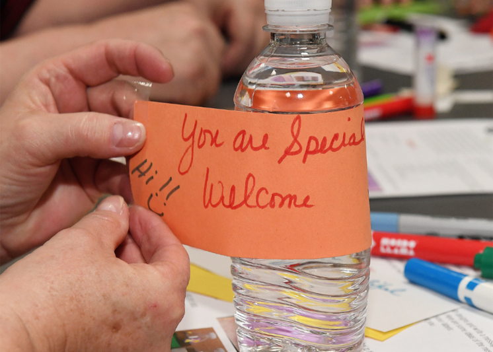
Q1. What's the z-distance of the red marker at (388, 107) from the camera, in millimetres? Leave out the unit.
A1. 702

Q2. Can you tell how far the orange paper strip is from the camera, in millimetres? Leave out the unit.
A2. 342

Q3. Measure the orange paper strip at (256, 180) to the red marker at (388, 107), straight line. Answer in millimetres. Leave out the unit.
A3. 389

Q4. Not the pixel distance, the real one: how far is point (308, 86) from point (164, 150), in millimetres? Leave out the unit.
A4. 81

